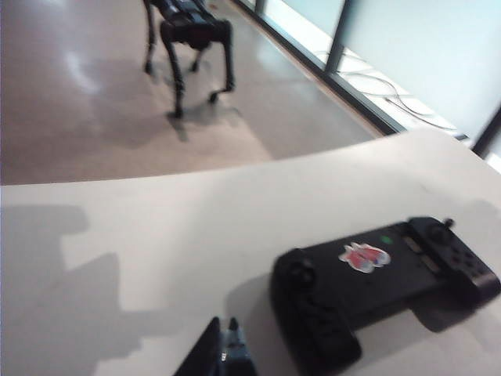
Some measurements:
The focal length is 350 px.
[INFO] the cartoon sticker seen at column 364, row 258 left-right offset: 11.4 cm to the right
[INFO] the cartoon sticker seen at column 364, row 258 depth estimate: 35.5 cm
